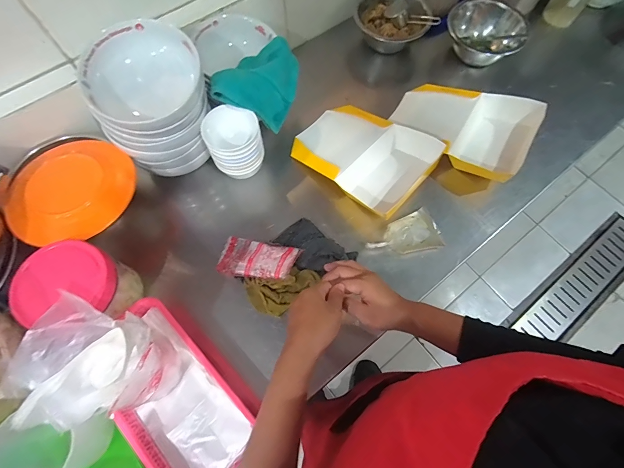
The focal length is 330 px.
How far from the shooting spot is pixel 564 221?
1.521m

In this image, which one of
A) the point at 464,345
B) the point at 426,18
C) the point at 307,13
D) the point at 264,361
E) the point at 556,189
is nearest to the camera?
the point at 464,345

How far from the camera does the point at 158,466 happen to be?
0.438 m

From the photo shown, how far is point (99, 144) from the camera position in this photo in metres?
0.546

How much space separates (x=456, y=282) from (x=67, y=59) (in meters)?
1.403

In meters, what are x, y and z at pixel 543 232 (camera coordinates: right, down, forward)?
(1.015, -0.007, 1.413)

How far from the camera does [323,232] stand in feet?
1.959

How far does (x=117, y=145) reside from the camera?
0.534 m

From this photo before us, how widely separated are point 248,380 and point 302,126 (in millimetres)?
549

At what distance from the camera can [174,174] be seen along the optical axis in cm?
61.7

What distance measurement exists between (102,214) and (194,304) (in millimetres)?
205

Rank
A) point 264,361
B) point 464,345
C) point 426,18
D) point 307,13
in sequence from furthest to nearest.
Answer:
point 307,13, point 426,18, point 264,361, point 464,345

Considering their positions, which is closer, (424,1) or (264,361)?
(264,361)

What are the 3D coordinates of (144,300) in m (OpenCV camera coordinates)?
(-0.258, 0.103, 0.507)

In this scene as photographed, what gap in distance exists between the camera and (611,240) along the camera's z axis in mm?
1355

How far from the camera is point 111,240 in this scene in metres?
0.609

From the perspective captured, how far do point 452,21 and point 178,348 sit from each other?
0.845m

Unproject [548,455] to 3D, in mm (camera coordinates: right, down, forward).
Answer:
(124, 116, 169)

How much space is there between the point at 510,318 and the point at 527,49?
995mm

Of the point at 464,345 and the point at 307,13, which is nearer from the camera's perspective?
the point at 464,345

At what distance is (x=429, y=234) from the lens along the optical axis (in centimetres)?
56.0

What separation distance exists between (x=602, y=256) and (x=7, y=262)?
186.7 centimetres

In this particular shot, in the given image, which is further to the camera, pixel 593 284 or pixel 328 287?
pixel 593 284
